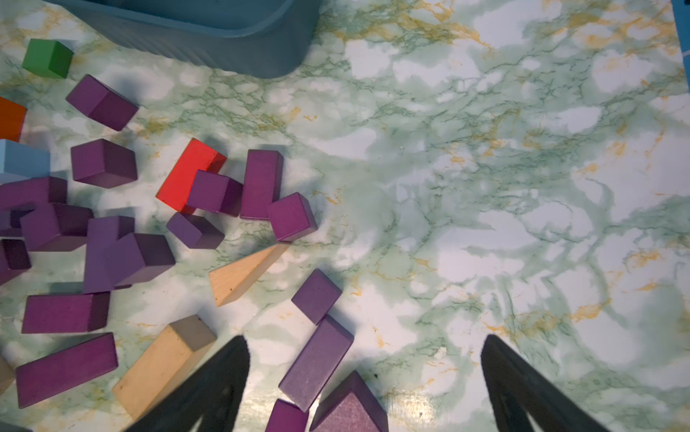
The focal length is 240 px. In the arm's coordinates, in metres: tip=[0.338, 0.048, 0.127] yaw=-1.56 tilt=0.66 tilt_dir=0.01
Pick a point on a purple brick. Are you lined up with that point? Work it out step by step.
Purple brick: pixel (307, 375)
Spot straight below the gripper: (359, 302)
Error right in the image ≈ -0.041 m
Error up in the image ≈ -0.050 m
Image right, in the arm's axes = (cos(yaw), sin(yaw)) = (cos(-1.56), sin(-1.56)) = (0.011, -1.000)
Image up, in the arm's axes = (-sin(yaw), cos(yaw)) = (1.000, 0.011)
Move = error right * image right + error up * image up = -0.041 * (0.011, -1.000) + (-0.050) * (1.000, 0.011) = (-0.050, 0.040) m
Target = tip + move = (0.338, 0.048) + (-0.050, 0.040) = (0.288, 0.088) m
Distance to move = sqrt((-0.050)^2 + 0.040^2) = 0.064 m
Lined up (within 0.02 m)? 0.064 >= 0.02, so no
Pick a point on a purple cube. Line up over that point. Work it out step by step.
Purple cube: pixel (94, 99)
Spot straight below the gripper: (359, 302)
Error right in the image ≈ -0.236 m
Error up in the image ≈ 0.162 m
Image right, in the arm's axes = (cos(yaw), sin(yaw)) = (cos(-1.56), sin(-1.56)) = (0.011, -1.000)
Image up, in the arm's axes = (-sin(yaw), cos(yaw)) = (1.000, 0.011)
Move = error right * image right + error up * image up = -0.236 * (0.011, -1.000) + 0.162 * (1.000, 0.011) = (0.159, 0.238) m
Target = tip + move = (0.338, 0.048) + (0.159, 0.238) = (0.497, 0.286) m
Distance to move = sqrt(0.159^2 + 0.238^2) = 0.286 m
Already lined up (within 0.02 m)? 0.286 >= 0.02, so no
